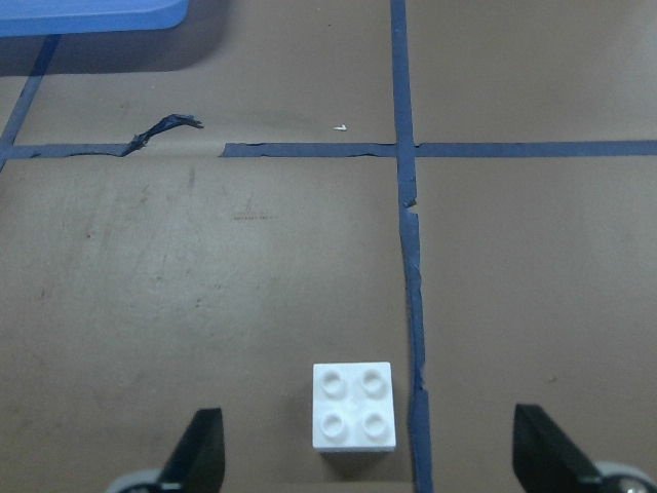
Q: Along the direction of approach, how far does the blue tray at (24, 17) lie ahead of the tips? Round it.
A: About 15 centimetres.
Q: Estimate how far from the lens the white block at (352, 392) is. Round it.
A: It's 19 centimetres away.
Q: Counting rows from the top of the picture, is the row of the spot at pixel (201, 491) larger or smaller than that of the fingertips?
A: The row number is larger for the spot at pixel (201, 491).
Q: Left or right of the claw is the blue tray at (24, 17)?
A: Should be left.
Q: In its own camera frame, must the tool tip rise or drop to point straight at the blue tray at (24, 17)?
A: Nudge it up.
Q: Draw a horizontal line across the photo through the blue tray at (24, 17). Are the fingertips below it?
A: Yes.
